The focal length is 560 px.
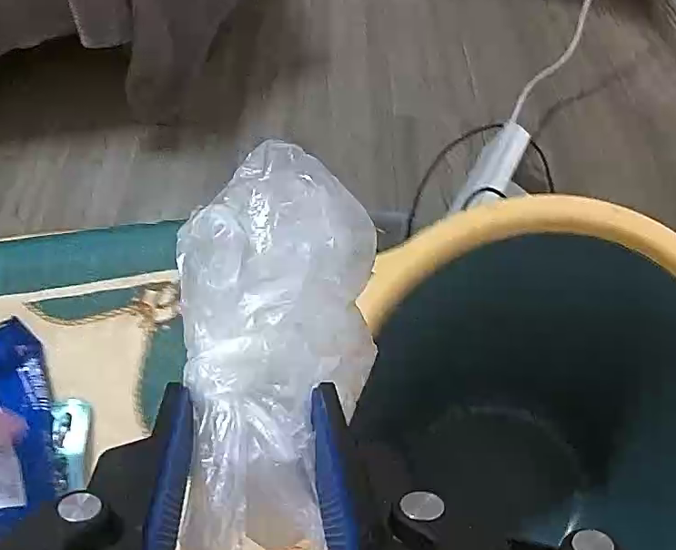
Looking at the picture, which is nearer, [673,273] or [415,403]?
[673,273]

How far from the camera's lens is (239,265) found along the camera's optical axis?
5.25 inches

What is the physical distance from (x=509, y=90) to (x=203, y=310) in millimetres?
713

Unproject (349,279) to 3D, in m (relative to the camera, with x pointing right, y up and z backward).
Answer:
(0.003, -0.001, -0.136)

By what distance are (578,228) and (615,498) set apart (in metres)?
0.240

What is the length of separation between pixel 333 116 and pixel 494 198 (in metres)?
0.288

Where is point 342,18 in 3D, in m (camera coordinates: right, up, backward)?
(0.018, 0.419, -0.855)

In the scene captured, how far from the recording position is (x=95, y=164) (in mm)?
746

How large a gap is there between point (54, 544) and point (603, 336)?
0.371m

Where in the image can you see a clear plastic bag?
(274, 330)

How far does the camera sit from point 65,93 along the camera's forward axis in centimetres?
84.3

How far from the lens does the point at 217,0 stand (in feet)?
2.553

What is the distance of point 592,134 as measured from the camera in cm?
67.9

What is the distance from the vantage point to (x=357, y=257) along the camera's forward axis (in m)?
0.139

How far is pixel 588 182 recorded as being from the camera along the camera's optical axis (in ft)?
2.098

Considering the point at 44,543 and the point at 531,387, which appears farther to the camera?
the point at 531,387

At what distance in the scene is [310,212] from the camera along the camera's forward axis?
0.139 m

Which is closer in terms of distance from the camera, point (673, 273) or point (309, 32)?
point (673, 273)
